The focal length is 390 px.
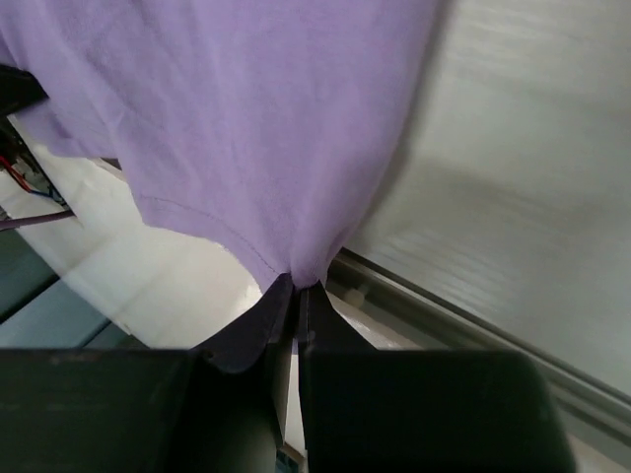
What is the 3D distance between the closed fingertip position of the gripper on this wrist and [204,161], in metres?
0.065

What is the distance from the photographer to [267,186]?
0.464 ft

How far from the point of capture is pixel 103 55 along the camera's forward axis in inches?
6.38

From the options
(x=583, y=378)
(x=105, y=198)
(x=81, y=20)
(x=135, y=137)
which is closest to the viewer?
(x=583, y=378)

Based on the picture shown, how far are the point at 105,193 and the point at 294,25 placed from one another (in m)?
0.238

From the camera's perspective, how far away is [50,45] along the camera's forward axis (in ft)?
0.597

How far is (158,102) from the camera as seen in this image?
15.9 cm

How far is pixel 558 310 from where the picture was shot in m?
0.112

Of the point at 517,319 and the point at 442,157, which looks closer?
the point at 442,157

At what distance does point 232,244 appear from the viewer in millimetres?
184

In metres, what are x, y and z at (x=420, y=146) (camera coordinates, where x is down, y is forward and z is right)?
(-0.025, 0.102, 0.028)

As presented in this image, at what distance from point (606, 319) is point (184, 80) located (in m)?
0.155

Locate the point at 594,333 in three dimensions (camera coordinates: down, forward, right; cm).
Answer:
(2.6, 11.0, 8.0)

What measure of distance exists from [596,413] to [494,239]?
0.080m

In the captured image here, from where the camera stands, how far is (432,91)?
0.295 feet

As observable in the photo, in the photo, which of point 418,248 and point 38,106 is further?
point 38,106

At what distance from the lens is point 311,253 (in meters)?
0.140

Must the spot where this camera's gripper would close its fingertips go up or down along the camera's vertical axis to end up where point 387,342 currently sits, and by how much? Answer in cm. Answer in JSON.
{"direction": "down", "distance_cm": 2.5}

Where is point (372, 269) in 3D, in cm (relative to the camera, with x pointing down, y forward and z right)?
(1.1, 15.5, 2.3)

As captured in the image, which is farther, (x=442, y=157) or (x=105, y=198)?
(x=105, y=198)

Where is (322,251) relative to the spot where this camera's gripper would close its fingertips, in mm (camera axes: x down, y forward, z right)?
(-13, -10, 9)

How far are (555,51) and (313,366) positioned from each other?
0.237 feet

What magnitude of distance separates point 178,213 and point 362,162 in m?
0.116

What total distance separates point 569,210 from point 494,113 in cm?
2.9

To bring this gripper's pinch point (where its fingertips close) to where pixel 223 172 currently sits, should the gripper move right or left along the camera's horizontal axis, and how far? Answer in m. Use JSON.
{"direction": "left", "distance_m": 0.031}

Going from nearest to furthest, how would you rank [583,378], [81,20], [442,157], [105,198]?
[442,157]
[583,378]
[81,20]
[105,198]

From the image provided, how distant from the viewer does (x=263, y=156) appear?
13.4 centimetres
